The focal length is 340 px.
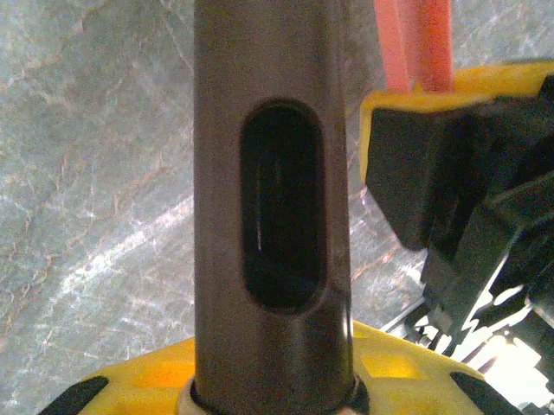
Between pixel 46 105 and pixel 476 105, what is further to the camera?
pixel 46 105

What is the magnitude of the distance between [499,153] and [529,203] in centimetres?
2.4

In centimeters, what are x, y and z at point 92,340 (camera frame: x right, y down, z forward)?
(-9.3, 6.8, 17.4)

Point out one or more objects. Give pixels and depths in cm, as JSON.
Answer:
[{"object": "hand brush", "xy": [221, 173], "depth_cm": 5.4}]

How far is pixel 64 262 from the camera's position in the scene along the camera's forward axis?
150 millimetres

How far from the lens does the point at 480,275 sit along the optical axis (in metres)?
0.08

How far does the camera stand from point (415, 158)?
108mm

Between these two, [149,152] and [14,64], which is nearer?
[14,64]

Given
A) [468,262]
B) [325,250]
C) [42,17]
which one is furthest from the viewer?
[42,17]

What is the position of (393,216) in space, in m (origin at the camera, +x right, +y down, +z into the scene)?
(0.047, 0.003, 0.134)

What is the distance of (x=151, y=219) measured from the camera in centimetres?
15.7

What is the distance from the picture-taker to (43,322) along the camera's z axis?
158mm

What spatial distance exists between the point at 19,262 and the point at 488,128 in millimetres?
177

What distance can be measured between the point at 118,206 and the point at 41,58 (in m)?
0.06

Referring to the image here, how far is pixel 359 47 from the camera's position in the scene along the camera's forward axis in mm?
162

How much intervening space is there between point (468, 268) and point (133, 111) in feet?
0.41

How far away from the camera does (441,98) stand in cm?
11.4

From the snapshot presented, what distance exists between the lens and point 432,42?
13.8cm
